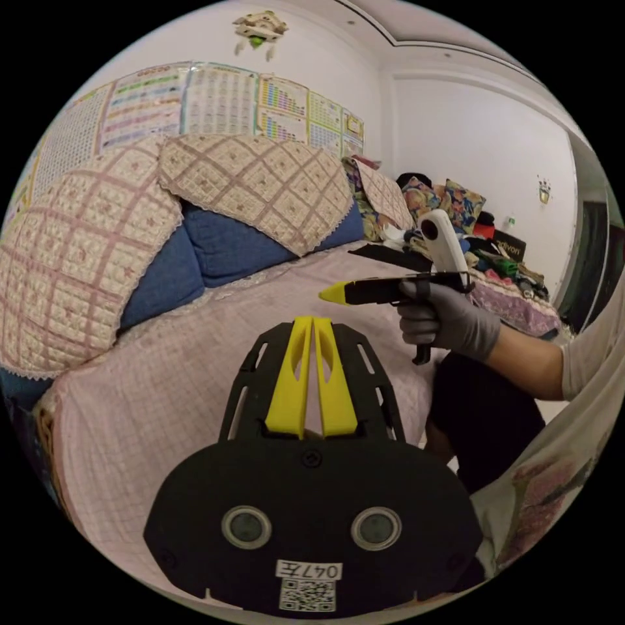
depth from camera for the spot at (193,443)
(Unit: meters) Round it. approximately 0.30m
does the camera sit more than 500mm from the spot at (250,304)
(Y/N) Y
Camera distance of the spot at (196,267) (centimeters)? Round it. approximately 80cm
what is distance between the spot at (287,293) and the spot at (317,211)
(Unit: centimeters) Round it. approximately 74cm
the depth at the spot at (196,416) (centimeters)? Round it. approximately 35cm
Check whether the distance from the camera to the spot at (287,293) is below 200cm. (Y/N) Y
